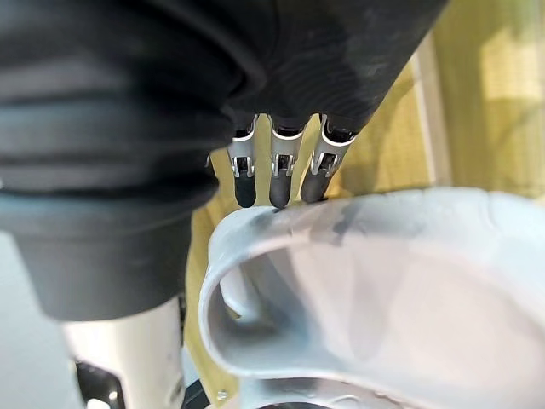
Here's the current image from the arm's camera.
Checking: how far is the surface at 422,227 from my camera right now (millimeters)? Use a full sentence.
The z-distance from the camera to the surface at 422,227 is 120 mm.
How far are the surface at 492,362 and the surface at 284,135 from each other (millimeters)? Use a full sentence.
The surface at 284,135 lies at a distance from the surface at 492,362 of about 138 mm.
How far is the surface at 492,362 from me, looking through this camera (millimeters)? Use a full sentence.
The surface at 492,362 has a depth from the camera of 113 mm.
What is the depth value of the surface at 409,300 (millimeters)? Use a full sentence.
The distance between the lens and the surface at 409,300 is 125 mm.
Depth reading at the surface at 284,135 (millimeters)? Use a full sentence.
In this image, the depth of the surface at 284,135 is roughly 106 mm.
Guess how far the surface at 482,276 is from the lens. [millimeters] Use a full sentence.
The z-distance from the camera to the surface at 482,276 is 105 mm.
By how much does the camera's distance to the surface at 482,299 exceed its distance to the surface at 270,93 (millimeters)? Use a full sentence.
Seen from the camera, the surface at 482,299 lies further off than the surface at 270,93 by about 43 mm.
